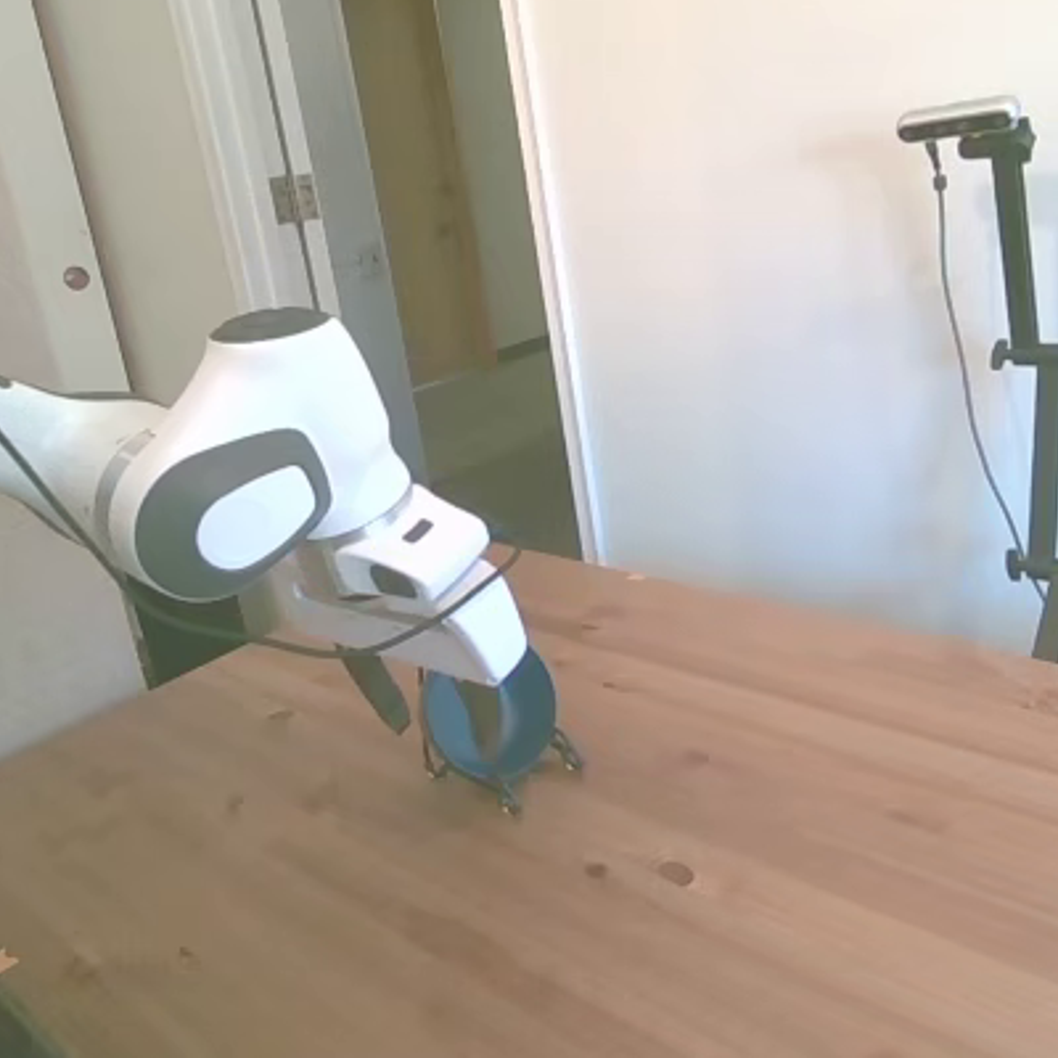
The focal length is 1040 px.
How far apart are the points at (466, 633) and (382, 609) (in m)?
0.082
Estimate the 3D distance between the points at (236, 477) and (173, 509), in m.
0.034
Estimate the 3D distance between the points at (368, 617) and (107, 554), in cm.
17.8
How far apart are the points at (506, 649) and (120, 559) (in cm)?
23.1
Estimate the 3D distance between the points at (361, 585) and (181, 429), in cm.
14.9
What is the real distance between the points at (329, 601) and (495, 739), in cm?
15.3
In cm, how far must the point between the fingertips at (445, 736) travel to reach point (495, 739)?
5.1
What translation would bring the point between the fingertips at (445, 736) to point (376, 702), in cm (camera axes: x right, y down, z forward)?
-5.1, -2.5, 0.3
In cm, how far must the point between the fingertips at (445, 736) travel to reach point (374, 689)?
6.3
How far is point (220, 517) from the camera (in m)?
0.547
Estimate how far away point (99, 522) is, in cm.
56.1
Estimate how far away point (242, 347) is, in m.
0.577
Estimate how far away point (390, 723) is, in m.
0.781
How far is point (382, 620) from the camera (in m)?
0.692
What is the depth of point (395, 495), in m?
0.647
